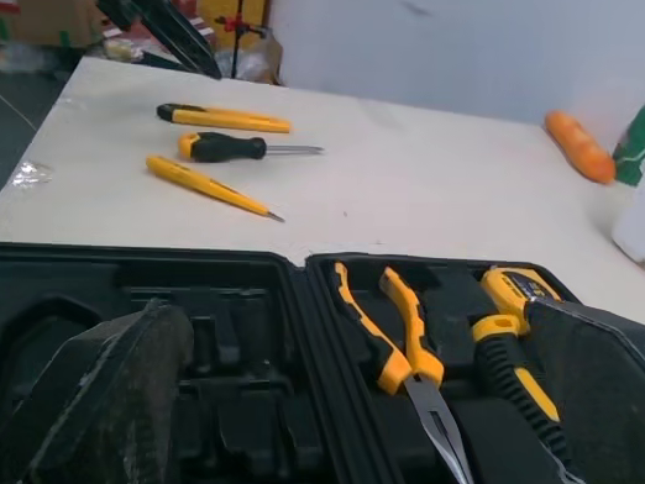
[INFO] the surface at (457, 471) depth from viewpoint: 0.197 m
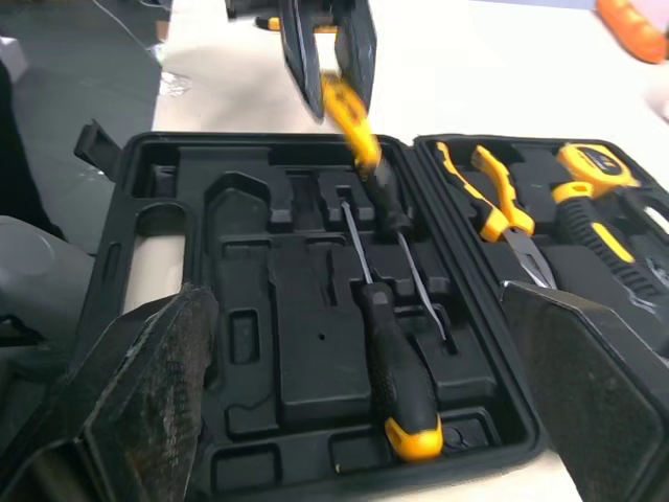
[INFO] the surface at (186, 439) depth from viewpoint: 0.074 m
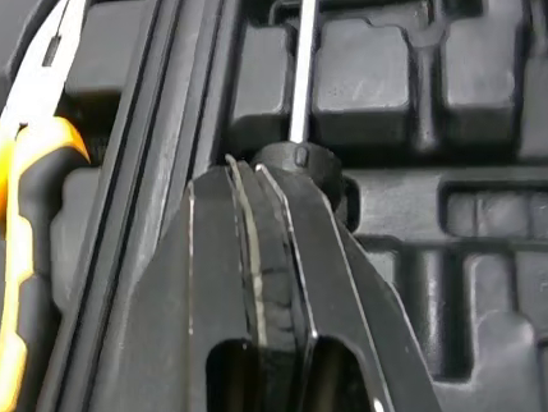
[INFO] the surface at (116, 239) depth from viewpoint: 0.104 m
